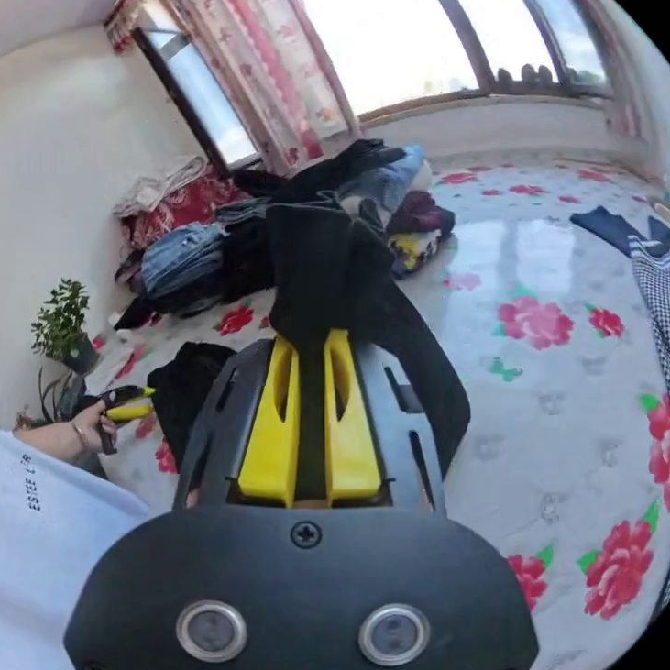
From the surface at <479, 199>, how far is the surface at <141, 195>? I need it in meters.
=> Approximately 1.599 m.
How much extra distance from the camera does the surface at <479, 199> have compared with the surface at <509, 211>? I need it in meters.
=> Approximately 0.115 m.
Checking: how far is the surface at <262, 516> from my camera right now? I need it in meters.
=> Approximately 0.059 m.
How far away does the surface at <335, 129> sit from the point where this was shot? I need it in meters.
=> Approximately 1.264 m.
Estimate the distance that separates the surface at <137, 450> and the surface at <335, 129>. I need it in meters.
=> Approximately 1.770 m.
